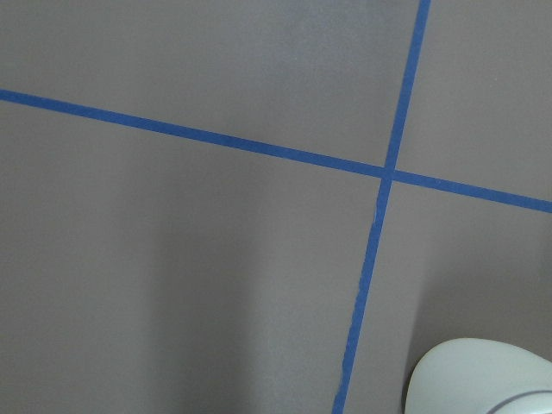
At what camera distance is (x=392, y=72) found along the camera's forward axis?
0.362m

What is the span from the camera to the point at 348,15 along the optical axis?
0.363 m

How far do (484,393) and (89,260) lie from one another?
0.334 m

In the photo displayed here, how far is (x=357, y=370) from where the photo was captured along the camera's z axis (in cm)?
36.4

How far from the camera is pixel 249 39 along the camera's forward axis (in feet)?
1.195

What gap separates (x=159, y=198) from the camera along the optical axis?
36.6 cm

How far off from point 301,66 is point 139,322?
0.277m

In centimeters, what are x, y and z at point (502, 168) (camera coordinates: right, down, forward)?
(20.4, -3.4, 36.1)

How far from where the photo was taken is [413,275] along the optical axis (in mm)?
363

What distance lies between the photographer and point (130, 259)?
367 mm

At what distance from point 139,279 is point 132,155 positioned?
11.4 cm

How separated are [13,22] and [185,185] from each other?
220mm

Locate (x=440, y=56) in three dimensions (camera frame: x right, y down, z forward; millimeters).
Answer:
(148, -135, 361)

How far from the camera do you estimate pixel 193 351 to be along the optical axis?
1.203ft

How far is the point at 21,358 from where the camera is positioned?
36.9 centimetres

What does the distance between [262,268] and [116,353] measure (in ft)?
0.513

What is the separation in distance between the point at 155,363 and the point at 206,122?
22.7 cm

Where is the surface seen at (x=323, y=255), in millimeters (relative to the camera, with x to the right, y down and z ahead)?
(43, 46, 364)
